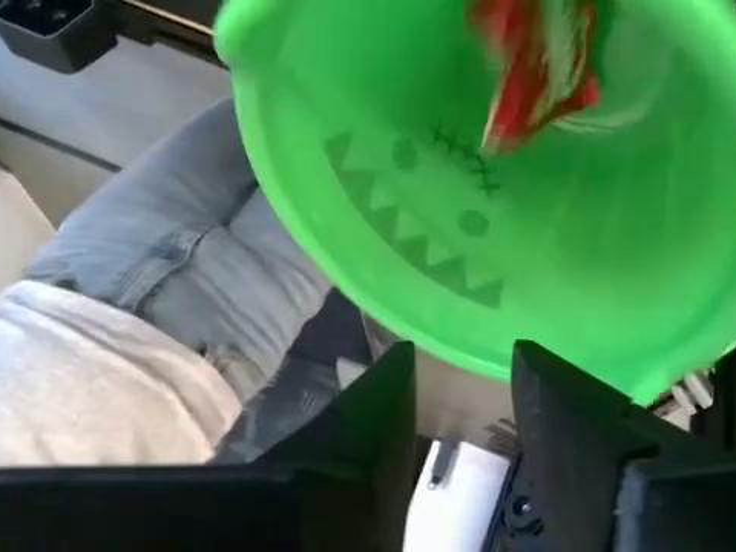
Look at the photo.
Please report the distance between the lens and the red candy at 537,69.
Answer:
Around 19.0 centimeters.
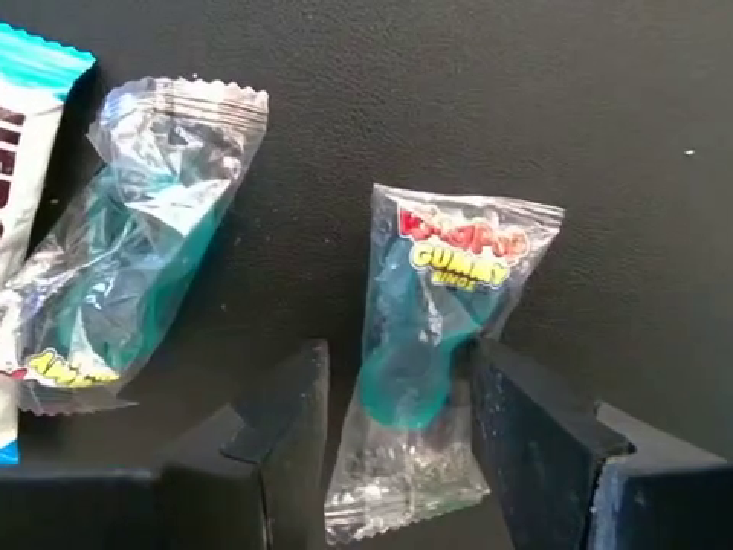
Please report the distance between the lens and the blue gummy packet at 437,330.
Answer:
Around 9.7 centimeters.
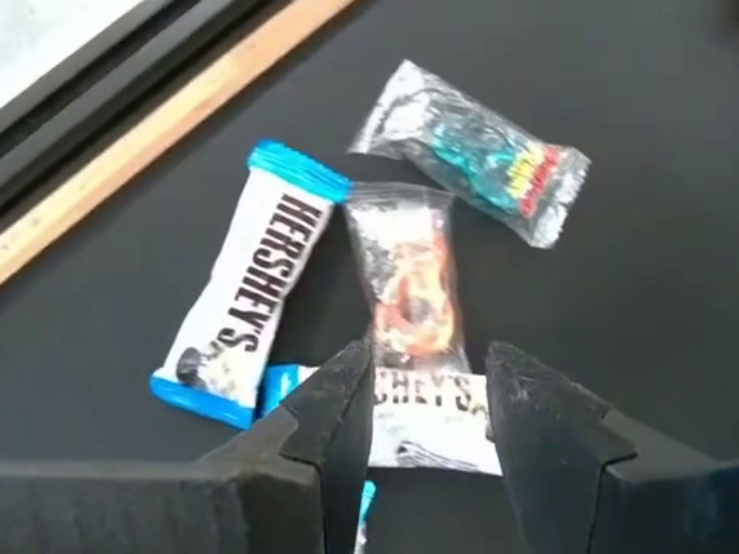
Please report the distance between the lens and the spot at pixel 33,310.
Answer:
Around 16.9 centimeters.
